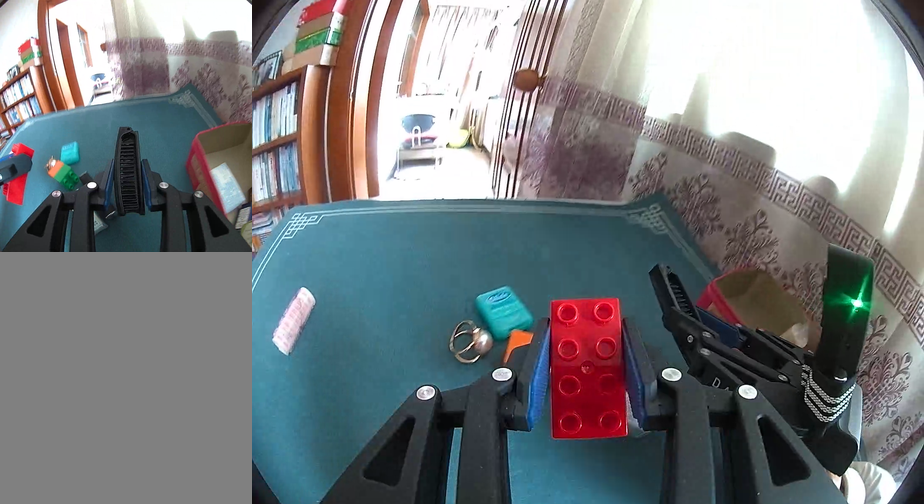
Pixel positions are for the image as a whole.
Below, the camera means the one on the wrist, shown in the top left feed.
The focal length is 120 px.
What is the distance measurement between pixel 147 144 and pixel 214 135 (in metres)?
0.13

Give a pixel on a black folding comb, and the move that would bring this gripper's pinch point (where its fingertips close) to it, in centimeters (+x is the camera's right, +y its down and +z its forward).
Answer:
(128, 174), offset (0.0, 0.0, -2.7)

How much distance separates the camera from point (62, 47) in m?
1.68

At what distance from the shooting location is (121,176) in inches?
3.93

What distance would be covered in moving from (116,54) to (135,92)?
0.15m

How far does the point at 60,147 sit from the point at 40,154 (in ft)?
0.21

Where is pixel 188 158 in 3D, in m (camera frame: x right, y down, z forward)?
(0.096, 0.048, 0.160)

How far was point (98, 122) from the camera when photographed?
31.6 centimetres

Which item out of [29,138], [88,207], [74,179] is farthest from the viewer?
[29,138]

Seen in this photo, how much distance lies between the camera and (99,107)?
396mm

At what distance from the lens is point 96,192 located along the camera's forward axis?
0.07m

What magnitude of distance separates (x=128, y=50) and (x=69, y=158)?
0.35 meters

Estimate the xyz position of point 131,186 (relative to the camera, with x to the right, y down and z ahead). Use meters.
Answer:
(0.004, 0.052, 0.095)

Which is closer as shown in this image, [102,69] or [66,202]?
[66,202]

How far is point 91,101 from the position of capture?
9.773ft

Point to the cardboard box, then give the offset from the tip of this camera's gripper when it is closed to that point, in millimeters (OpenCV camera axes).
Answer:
(226,139), offset (181, -22, 32)

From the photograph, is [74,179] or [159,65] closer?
[74,179]

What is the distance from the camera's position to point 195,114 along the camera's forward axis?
0.28 metres

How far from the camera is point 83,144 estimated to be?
251 millimetres
